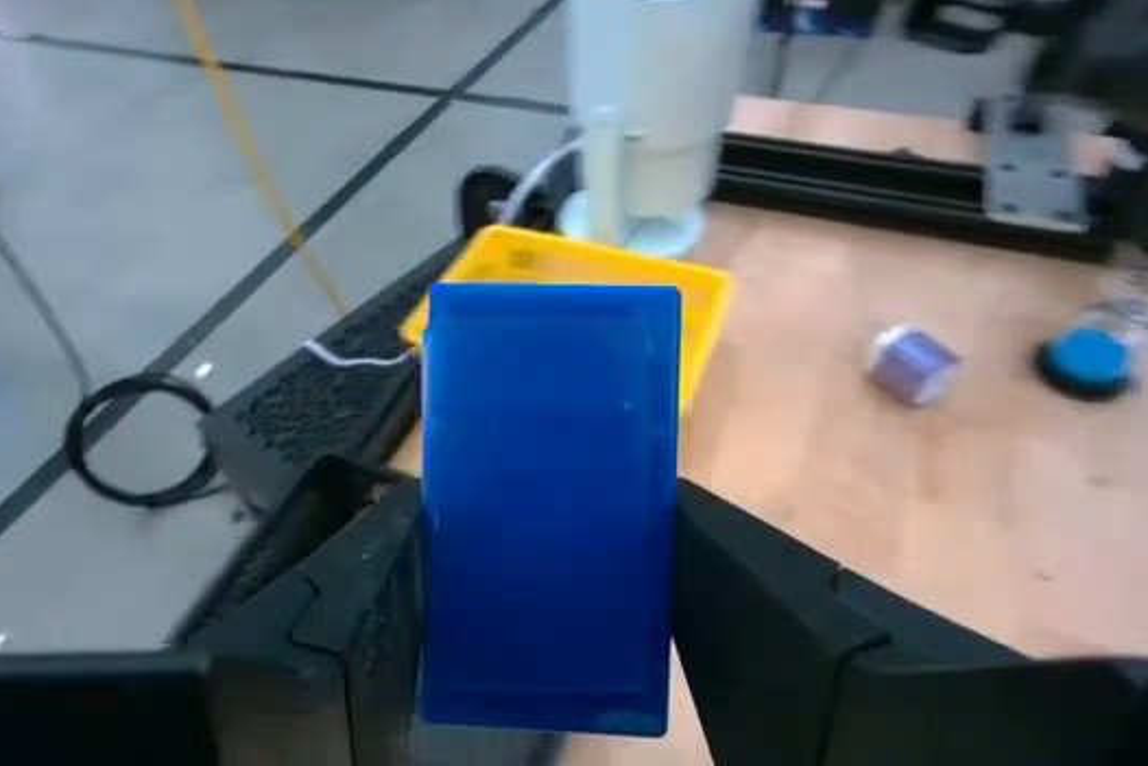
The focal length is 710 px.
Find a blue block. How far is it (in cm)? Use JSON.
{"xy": [548, 505], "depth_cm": 9.5}
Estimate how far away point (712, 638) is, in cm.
8.4
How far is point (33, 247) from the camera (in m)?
2.17
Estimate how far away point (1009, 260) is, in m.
0.46
